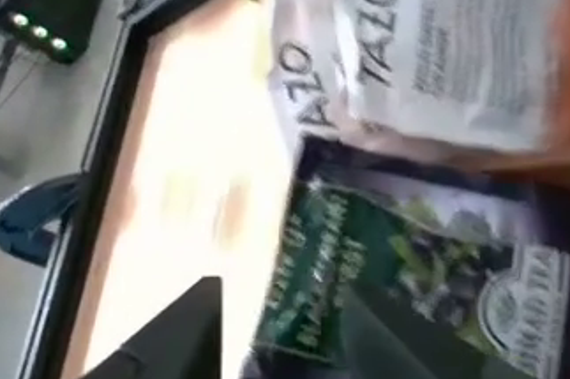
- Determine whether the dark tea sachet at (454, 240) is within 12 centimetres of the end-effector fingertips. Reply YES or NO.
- YES
